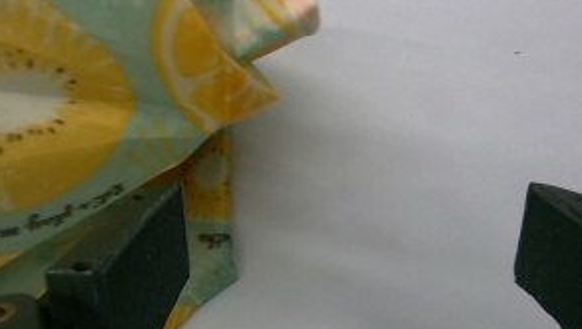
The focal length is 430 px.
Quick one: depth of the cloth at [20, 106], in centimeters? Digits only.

11.8

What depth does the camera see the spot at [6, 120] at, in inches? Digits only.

4.5

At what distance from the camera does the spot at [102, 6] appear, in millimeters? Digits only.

116

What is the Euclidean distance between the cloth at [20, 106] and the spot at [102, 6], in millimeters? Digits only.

34

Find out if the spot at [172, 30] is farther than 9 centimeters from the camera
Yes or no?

Yes.

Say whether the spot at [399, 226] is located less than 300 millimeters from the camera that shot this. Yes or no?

Yes.

